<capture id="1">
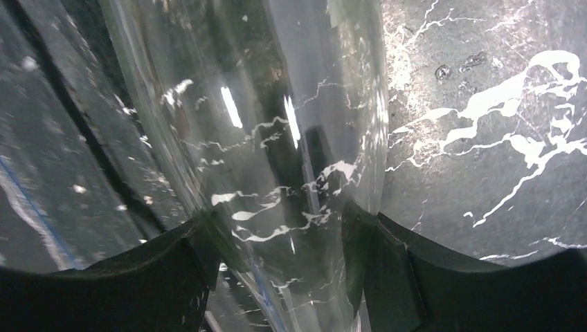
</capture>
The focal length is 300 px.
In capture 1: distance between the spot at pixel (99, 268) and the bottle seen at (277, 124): 10.2 cm
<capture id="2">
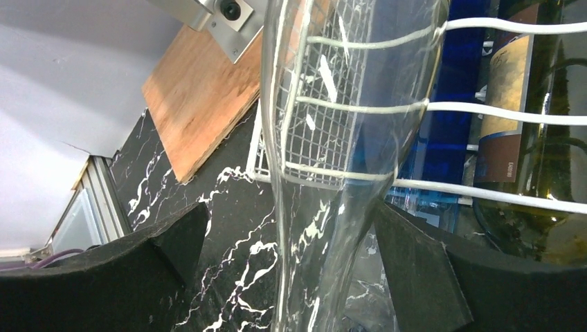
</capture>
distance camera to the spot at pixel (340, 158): 12.2 cm
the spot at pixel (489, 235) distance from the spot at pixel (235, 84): 32.3 cm
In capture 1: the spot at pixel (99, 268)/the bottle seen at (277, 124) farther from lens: the bottle seen at (277, 124)
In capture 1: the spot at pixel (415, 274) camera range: 7.4 cm
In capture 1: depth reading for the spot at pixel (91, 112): 17.4 cm
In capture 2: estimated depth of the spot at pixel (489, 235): 18.2 cm
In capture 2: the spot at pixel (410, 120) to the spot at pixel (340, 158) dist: 3.2 cm
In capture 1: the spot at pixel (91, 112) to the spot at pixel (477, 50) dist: 20.7 cm
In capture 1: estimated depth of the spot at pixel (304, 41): 14.3 cm
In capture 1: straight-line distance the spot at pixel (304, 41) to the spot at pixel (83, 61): 12.2 cm
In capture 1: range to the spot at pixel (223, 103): 15.4 cm
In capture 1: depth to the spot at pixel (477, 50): 13.5 cm
